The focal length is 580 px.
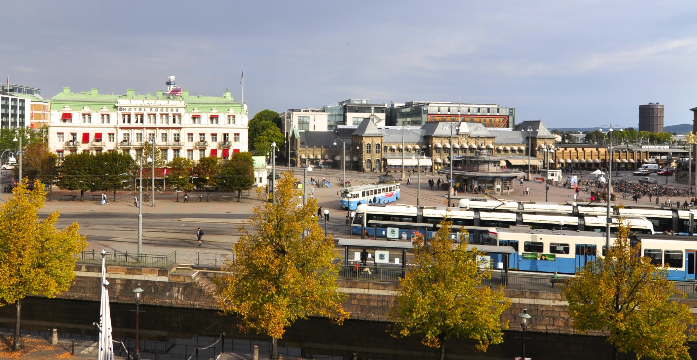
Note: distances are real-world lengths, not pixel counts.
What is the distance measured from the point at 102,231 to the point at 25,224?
22559 millimetres

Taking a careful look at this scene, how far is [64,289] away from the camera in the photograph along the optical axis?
27.0 meters

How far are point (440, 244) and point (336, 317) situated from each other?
5765 millimetres

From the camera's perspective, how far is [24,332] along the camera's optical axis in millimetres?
29863

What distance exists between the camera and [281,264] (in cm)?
2318

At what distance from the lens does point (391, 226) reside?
147 ft

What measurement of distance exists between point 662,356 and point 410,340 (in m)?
13.3

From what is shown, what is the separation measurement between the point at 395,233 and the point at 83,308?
883 inches

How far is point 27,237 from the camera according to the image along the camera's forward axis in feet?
81.7

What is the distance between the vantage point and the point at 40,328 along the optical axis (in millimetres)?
31164

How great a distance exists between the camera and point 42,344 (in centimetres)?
2551

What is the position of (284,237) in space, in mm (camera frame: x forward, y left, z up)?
(23593, 2592, -2367)

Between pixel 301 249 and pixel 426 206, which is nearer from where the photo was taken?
pixel 301 249

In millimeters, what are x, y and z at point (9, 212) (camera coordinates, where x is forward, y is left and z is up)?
(25765, 15339, -1473)

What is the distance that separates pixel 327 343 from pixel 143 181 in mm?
51390

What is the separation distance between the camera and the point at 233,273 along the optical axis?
27.9 m

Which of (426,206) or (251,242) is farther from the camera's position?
(426,206)

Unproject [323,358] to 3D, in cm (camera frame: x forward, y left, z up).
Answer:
(2851, 121, -879)

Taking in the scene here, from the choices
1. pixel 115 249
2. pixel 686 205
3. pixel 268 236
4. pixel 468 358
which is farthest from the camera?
pixel 686 205

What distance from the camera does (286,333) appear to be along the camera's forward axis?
31834 mm

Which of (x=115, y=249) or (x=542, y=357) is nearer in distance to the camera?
(x=542, y=357)

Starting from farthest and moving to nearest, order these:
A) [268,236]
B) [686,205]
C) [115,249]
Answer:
[686,205], [115,249], [268,236]

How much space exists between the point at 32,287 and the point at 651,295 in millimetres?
25170
